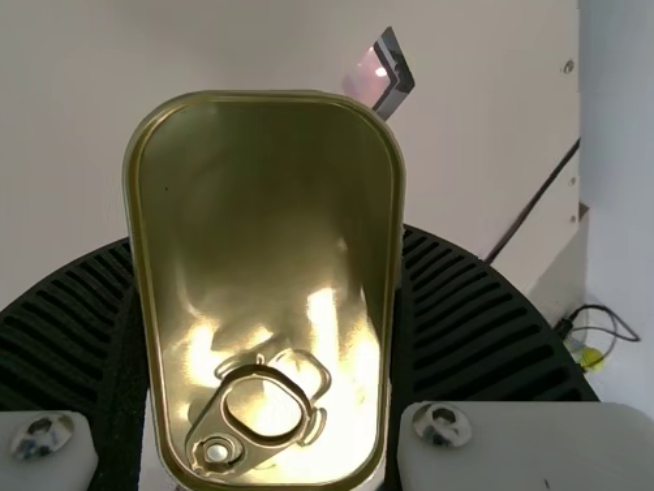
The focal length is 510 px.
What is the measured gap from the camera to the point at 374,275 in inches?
4.25

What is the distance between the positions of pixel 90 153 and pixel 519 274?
0.748 m

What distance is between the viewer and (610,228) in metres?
0.887

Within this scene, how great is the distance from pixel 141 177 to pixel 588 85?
27.32 inches

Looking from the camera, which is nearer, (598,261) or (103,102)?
(103,102)

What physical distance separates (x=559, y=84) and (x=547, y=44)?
0.081 meters

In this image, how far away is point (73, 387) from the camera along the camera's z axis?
0.272 ft

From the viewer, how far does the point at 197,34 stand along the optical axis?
0.236 m

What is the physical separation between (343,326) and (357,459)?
0.033 meters

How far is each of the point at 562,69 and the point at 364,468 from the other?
1.805 feet

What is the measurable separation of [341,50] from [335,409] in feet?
0.811

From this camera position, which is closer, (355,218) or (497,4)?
(355,218)

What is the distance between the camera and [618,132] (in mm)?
691

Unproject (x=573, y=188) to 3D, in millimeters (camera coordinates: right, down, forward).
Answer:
(387, -90, 802)

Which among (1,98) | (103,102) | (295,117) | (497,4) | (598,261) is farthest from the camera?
(598,261)

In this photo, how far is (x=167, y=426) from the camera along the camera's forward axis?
0.113 m

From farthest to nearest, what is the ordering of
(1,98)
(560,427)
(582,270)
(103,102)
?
(582,270) → (103,102) → (1,98) → (560,427)

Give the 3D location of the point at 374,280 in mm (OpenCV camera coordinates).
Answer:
(10, 7, 108)

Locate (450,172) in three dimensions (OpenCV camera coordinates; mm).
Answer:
(118, -70, 489)

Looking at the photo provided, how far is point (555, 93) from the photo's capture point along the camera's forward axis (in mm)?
567

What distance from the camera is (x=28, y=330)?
9.2 centimetres

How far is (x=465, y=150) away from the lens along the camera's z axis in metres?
0.487

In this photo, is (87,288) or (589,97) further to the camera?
(589,97)
